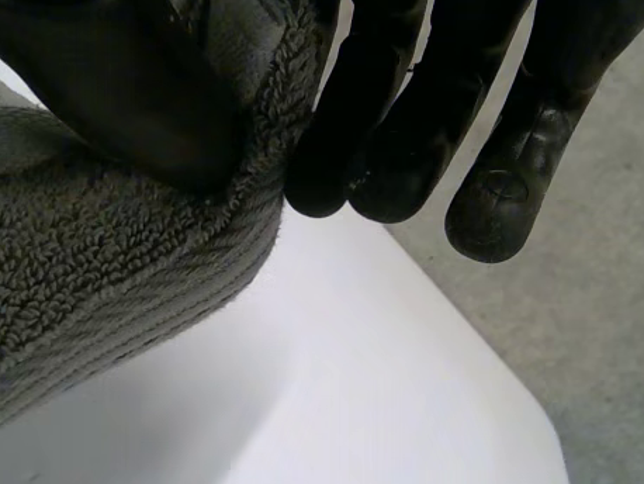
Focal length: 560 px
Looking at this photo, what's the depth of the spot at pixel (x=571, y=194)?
62.4 cm
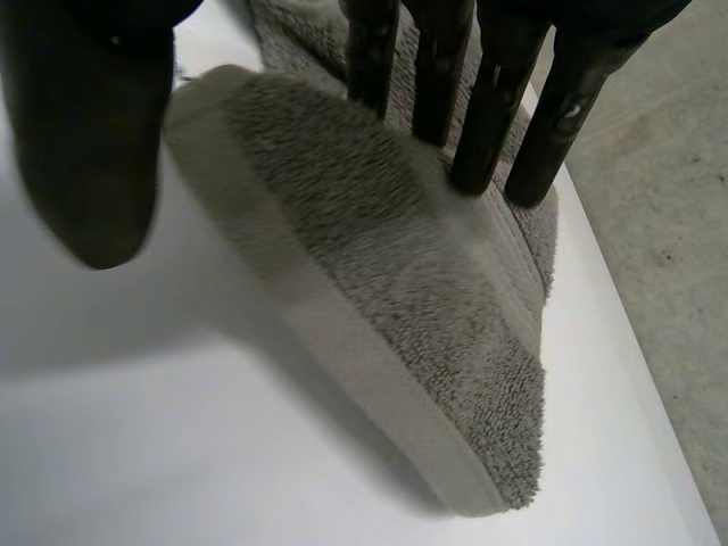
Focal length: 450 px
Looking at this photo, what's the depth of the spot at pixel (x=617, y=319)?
60.6 cm
